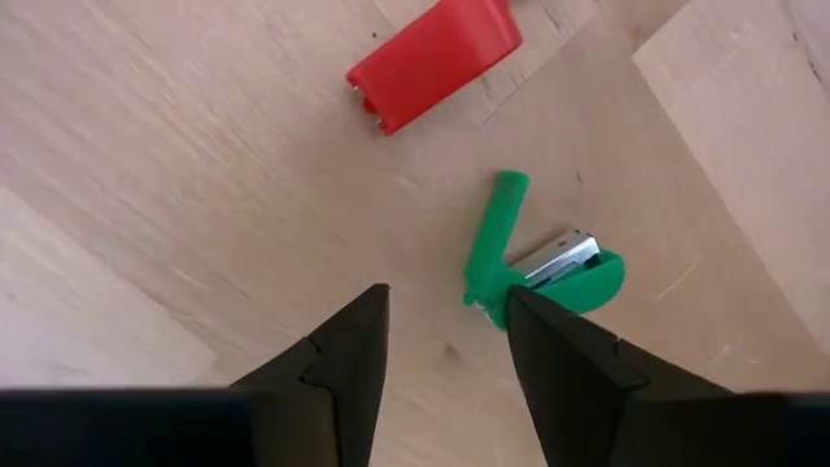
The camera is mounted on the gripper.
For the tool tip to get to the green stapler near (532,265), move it 0.020 m to the right, 0.009 m up and 0.004 m forward.
